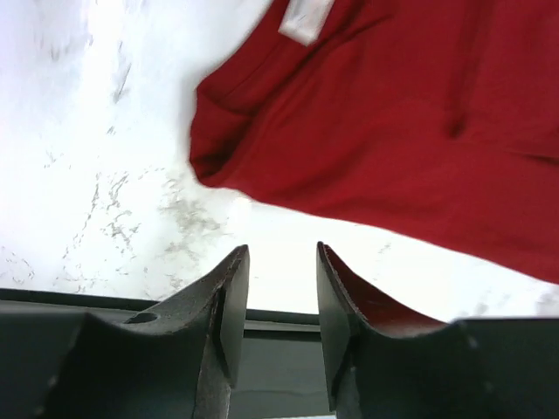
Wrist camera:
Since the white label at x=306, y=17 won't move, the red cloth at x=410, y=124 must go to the left in the image to meet it.
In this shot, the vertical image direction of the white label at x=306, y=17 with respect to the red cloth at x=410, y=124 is up.
